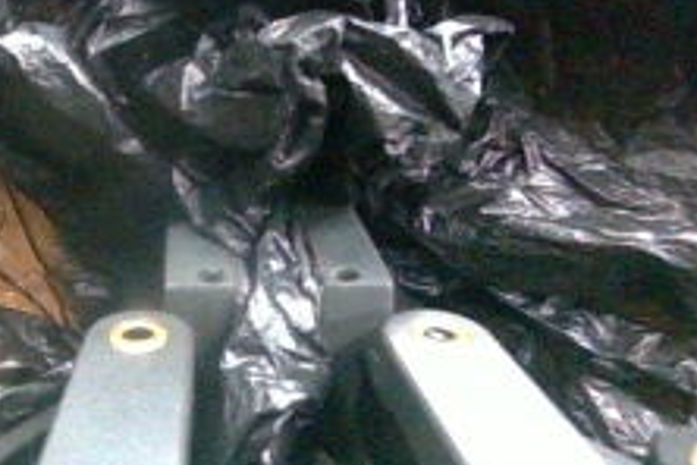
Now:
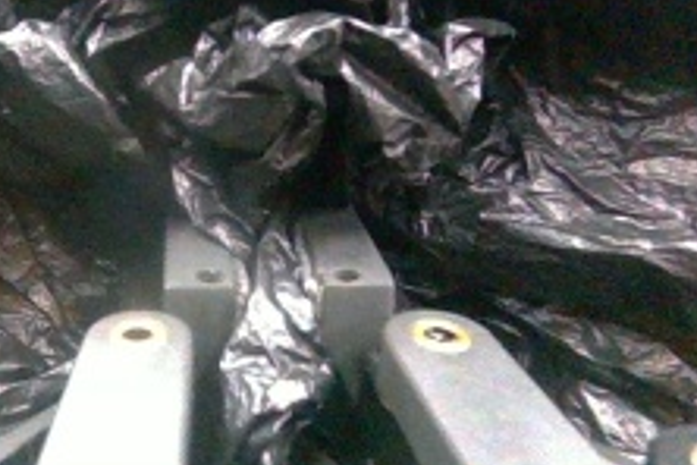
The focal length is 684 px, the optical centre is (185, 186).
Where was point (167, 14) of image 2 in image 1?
moved
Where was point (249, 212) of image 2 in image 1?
moved
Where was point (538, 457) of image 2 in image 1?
on the gripper
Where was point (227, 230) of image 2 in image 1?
moved
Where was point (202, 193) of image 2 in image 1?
moved
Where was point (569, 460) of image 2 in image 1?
on the gripper
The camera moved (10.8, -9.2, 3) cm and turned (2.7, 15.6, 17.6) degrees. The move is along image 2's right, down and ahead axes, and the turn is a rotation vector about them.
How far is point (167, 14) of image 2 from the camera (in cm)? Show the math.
Match in image 1: it moved, so can't triangulate
Depth by eye ≈ 11.0 cm
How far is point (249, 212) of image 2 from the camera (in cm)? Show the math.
Match in image 1: it moved, so can't triangulate
Depth by eye ≈ 9.8 cm
